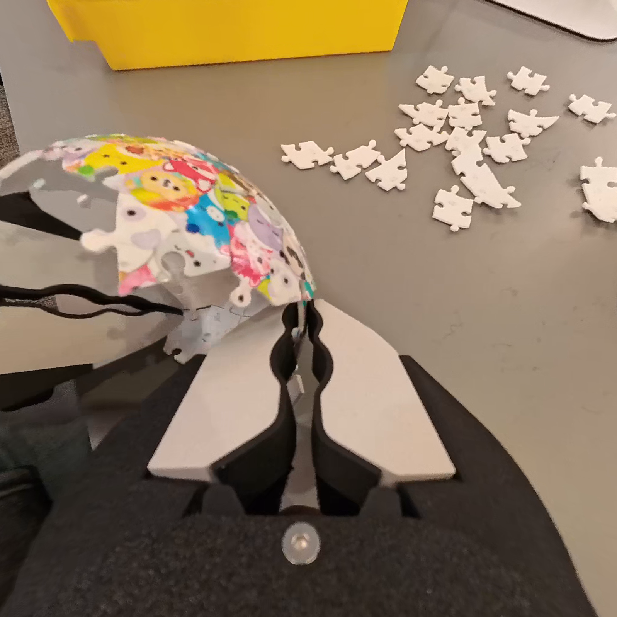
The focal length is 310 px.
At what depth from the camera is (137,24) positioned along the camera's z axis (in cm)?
26.8

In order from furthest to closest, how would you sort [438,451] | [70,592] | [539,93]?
[539,93] > [438,451] > [70,592]

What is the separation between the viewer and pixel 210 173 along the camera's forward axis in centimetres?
9.3

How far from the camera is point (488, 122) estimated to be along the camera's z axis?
283 mm

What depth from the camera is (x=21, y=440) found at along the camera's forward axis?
24.3cm

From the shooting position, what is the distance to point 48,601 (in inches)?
1.67

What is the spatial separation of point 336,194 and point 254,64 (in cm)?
17.1

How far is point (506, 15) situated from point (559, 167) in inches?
8.40

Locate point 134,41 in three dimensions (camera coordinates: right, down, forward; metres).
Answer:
(-0.148, -0.225, 0.279)

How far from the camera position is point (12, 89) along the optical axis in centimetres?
28.6

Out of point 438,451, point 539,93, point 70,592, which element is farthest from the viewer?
point 539,93

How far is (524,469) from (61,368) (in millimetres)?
234

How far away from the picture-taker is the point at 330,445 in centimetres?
6.7

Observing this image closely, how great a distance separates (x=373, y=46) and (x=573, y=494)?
0.387 metres

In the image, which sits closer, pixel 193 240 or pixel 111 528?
pixel 111 528

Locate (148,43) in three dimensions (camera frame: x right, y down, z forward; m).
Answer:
(-0.137, -0.225, 0.281)

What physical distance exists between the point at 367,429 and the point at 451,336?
151mm

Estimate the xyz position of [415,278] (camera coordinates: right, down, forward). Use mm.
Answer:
(74, -19, 216)

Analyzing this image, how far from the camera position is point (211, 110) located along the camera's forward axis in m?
0.281

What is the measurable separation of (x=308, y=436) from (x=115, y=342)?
0.110 metres

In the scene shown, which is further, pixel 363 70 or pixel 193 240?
pixel 363 70

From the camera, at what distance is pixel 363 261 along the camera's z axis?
0.221 meters

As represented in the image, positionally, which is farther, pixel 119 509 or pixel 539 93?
pixel 539 93
